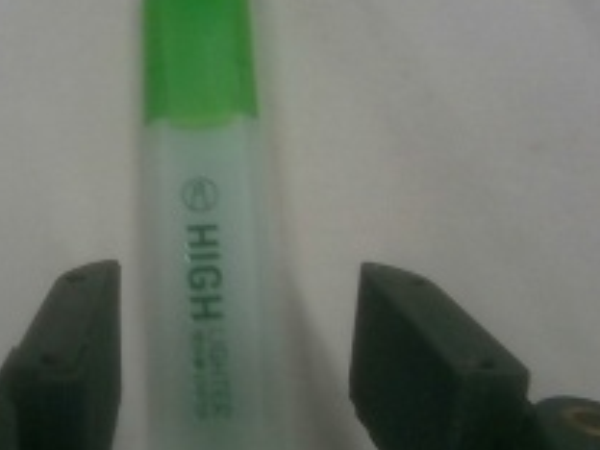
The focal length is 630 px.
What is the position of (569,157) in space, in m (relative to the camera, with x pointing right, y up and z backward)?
(0.059, 0.015, -0.156)

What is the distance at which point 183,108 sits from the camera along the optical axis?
13.6 cm

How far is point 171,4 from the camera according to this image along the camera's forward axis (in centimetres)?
14.1

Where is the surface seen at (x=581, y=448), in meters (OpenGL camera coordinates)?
(0.028, -0.022, -0.067)

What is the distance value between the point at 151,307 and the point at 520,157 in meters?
0.09

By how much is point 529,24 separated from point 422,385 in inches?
4.53

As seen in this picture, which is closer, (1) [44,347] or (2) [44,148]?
(1) [44,347]

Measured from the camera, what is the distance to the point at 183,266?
0.435 feet

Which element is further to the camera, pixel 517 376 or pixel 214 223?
pixel 214 223

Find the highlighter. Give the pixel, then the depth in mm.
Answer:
[206,266], 133 mm

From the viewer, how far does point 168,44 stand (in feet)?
0.45

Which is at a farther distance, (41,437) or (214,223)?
(214,223)

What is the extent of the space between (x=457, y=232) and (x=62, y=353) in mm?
102

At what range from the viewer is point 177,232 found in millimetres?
134

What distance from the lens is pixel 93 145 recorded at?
0.14m

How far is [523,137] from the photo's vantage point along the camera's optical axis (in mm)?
156

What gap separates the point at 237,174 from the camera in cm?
13.6

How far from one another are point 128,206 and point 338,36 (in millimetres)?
66
